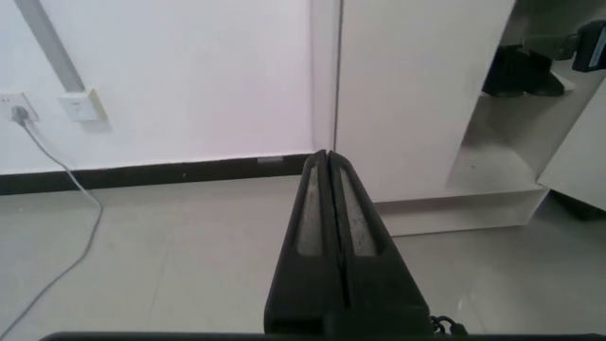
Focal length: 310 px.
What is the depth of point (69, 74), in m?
0.599
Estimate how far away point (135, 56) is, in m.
0.599
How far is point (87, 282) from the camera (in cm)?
59.6
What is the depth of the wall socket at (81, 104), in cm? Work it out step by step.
Physical size ~ 6.3 cm
Edge pixels: (79, 92), (84, 122)
Size in pixels = sqrt((84 - 79)**2 + (122 - 92)**2) = 30 px
Depth = focal length * physical size / size in pixels = 310 * 6.3 / 30 = 65.1 cm
